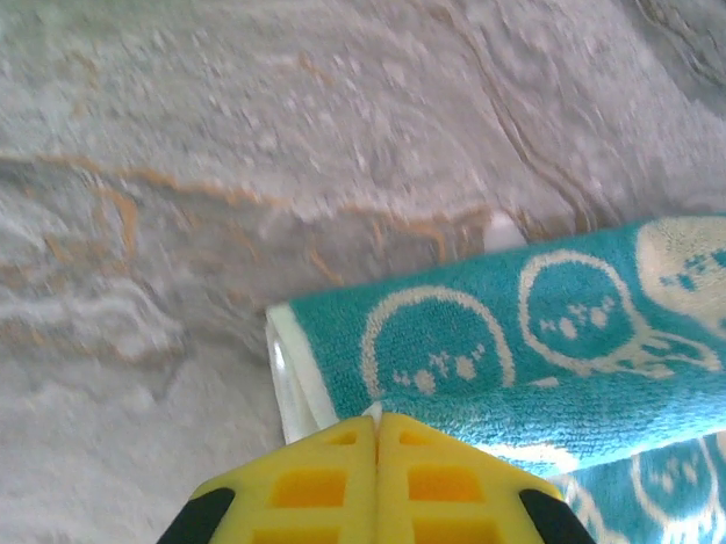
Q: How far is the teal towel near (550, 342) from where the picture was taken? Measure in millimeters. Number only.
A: 151
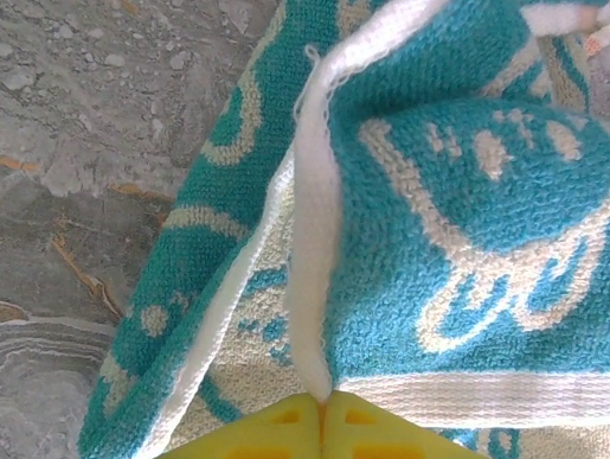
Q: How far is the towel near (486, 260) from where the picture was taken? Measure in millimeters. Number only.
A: 83
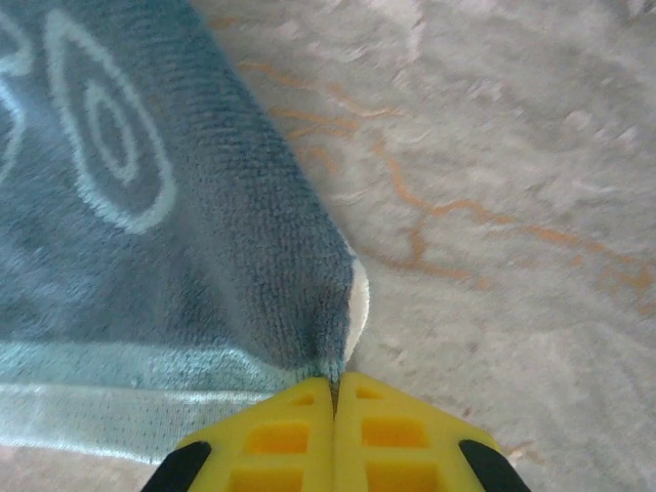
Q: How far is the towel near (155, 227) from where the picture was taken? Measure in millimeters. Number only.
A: 101
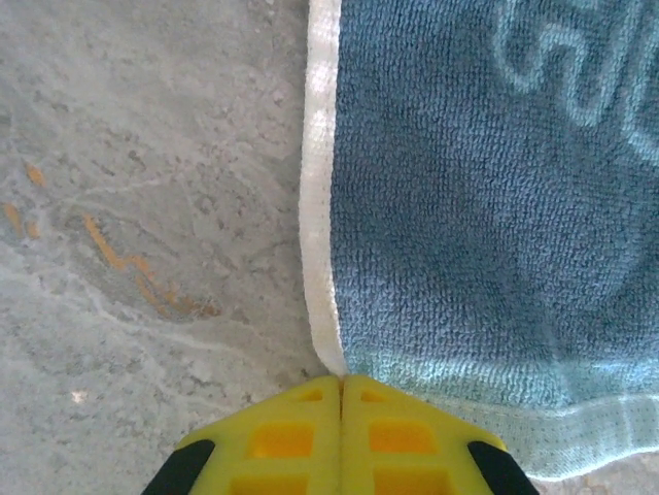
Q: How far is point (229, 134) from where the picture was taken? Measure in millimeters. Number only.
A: 86
